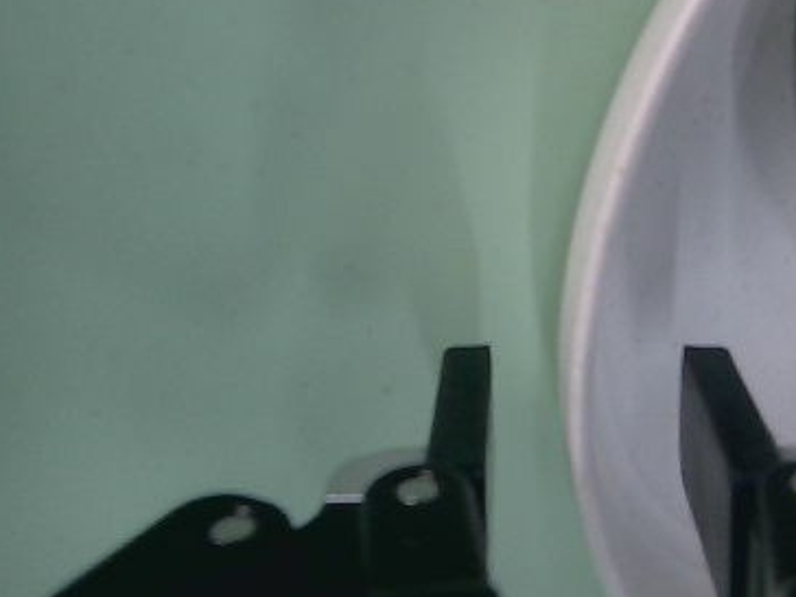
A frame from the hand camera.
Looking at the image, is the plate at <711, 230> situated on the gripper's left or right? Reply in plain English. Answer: To bring the tool in line with the plate at <711, 230>, nudge it right.
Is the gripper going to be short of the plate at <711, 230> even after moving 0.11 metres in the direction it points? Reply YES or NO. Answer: NO
